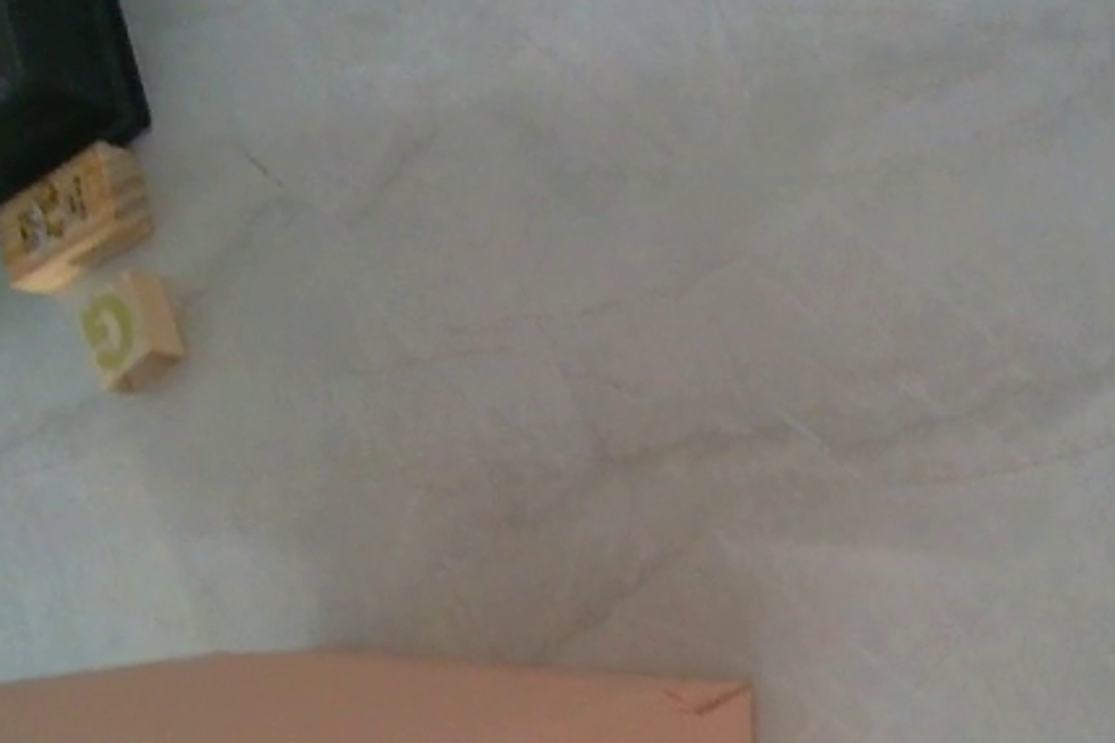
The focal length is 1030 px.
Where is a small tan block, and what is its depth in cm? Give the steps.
Pixel: (134, 340)
Edges: (114, 284), (150, 381)
Apparent size = √((150 - 114)² + (381 - 284)²) = 103 px
Real size ≈ 3.3 cm
Distance = focal length · real size / apparent size = 1030 · 3.3 / 103 = 33.0 cm
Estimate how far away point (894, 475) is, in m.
0.241
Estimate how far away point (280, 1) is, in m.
0.317
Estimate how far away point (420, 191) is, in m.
0.296
